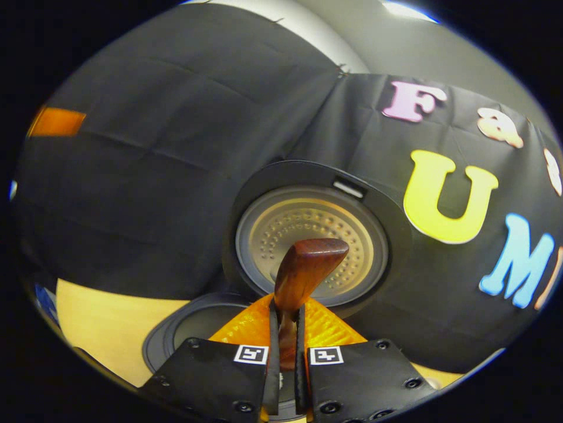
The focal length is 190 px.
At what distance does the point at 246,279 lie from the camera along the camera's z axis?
0.802ft

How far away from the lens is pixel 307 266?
8.5 centimetres

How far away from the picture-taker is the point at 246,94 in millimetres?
788

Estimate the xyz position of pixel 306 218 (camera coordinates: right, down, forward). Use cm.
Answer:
(2.8, 0.9, 21.1)

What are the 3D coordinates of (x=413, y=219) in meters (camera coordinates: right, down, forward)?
(0.400, 0.025, 0.468)

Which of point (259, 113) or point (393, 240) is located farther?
point (259, 113)

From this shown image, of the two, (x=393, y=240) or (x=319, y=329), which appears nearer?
(x=319, y=329)

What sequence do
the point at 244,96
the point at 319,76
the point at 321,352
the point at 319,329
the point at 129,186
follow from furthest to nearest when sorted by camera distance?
the point at 319,76
the point at 244,96
the point at 129,186
the point at 319,329
the point at 321,352

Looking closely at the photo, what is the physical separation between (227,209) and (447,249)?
96.1cm

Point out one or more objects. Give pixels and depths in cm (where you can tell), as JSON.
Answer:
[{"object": "table", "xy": [100, 323]}, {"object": "wooden spoon", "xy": [302, 276], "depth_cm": 8.8}]

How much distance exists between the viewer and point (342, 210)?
0.188 m

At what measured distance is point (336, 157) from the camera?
0.840 m

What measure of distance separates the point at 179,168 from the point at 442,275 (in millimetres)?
1087

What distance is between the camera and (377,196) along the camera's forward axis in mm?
163

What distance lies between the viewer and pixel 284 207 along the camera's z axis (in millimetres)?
211

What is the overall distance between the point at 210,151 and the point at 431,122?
1024 mm

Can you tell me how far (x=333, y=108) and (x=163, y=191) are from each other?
1.023 meters

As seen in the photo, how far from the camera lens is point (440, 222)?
0.410m
